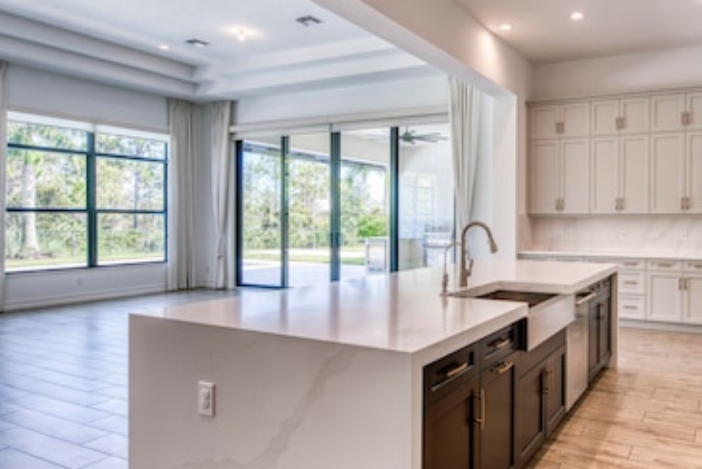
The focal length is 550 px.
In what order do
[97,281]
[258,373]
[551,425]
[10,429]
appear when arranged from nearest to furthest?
[258,373]
[551,425]
[10,429]
[97,281]

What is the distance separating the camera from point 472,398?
6.71ft

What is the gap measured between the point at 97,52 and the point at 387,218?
4.24 metres

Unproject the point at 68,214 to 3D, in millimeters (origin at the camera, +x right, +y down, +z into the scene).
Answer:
(-3903, -317, 8805)

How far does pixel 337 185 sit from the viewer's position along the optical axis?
8.46 metres

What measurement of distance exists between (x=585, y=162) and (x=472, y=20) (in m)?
2.29

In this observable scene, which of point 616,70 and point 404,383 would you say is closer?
point 404,383

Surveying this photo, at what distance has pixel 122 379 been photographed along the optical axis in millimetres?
4783

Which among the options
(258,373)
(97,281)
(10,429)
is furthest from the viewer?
(97,281)

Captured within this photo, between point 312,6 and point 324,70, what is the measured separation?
1.83m

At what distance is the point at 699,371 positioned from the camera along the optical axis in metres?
4.15

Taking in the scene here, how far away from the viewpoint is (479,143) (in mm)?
6796

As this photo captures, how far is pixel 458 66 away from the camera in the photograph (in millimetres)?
5254

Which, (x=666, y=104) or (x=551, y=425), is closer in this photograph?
(x=551, y=425)

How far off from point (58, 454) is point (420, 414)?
252 centimetres

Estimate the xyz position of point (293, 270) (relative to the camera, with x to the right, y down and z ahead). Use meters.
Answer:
(-0.84, 0.56, 9.30)

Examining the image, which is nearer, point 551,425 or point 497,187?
point 551,425

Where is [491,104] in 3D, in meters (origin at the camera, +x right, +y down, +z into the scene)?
(1.78, -1.63, 6.63)

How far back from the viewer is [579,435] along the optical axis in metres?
3.13

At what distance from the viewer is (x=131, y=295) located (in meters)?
9.40

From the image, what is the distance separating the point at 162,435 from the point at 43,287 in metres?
7.02

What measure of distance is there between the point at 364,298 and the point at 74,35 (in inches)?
251

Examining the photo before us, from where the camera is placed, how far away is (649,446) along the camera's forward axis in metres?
2.90
